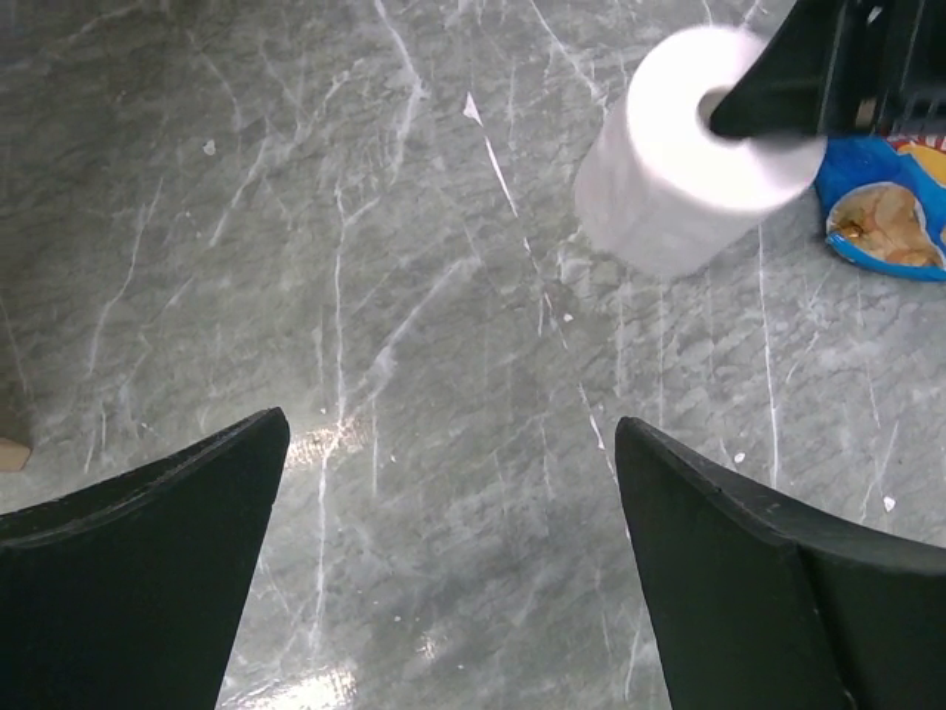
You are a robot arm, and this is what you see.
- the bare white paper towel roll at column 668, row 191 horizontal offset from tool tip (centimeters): right by 10.7
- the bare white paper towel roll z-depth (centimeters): 30.0
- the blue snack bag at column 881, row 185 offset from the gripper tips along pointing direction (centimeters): 26.0
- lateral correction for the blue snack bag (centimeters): right by 28.1
